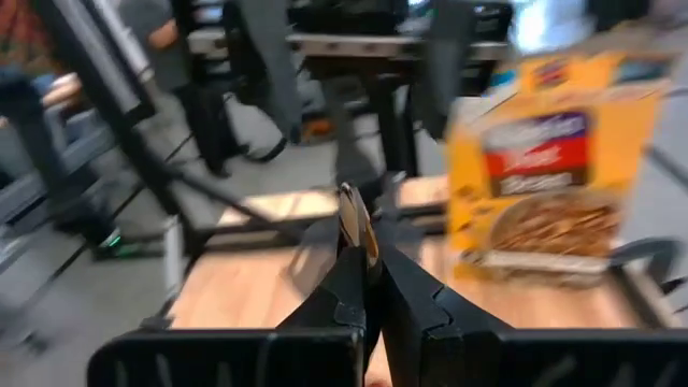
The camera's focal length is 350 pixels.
1. What depth would a depth sensor at the camera report for the cereal box located at (x=543, y=177)?
41.0 centimetres
2. Compute the depth of point (x=558, y=256) in camera coordinates.
47.1 centimetres
3. I want the one farther from the camera, point (x=511, y=154) or point (x=323, y=247).
point (x=323, y=247)
4. If you measured from the camera, would point (x=427, y=220) or point (x=649, y=291) be closer?
point (x=649, y=291)
5. Estimate depth: point (x=400, y=186).
78.1 centimetres
6. Not the pixel distance, the real one: how far is the cereal box located at (x=543, y=177) from point (x=323, y=247)?
38.3 centimetres
